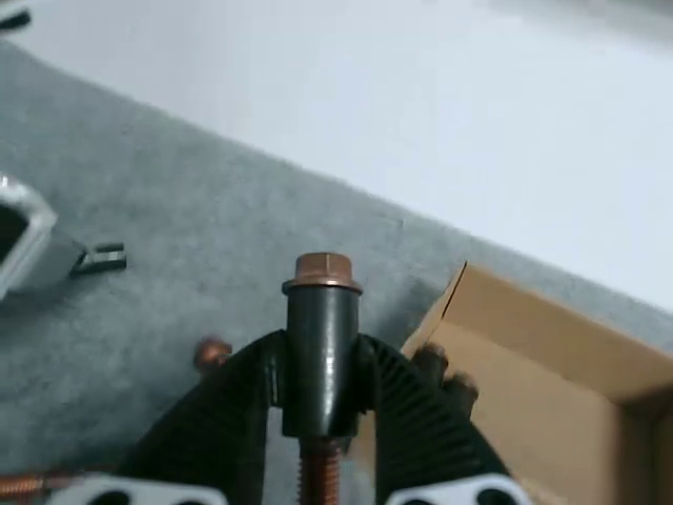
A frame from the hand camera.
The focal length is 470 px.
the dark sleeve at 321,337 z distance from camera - 0.118 m
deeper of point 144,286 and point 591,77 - point 591,77
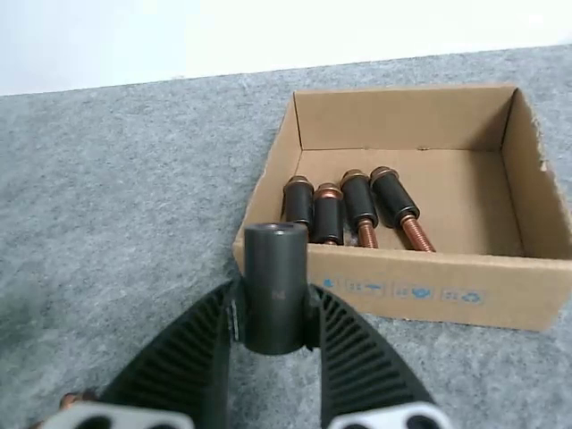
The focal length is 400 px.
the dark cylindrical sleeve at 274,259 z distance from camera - 0.116 m
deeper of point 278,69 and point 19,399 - point 278,69
